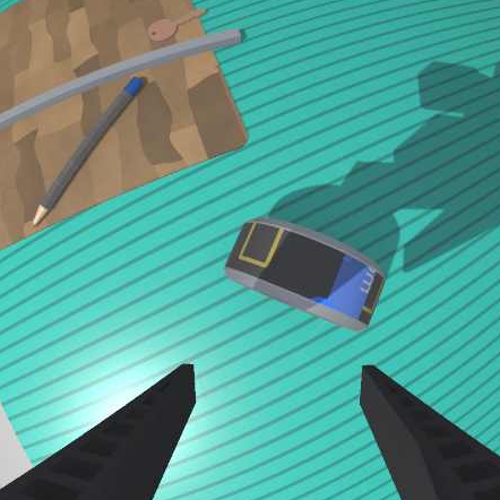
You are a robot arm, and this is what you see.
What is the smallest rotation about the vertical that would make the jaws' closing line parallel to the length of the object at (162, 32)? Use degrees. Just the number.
32
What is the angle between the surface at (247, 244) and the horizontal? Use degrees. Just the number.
55
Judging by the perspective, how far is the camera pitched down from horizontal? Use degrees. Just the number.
83
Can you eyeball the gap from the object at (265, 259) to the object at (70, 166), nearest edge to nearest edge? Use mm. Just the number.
138
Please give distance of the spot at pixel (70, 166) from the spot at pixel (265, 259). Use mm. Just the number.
173
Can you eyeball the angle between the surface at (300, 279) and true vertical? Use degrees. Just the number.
83
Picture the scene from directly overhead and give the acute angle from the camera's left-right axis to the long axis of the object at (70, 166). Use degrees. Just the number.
57
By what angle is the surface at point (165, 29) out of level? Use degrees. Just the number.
1
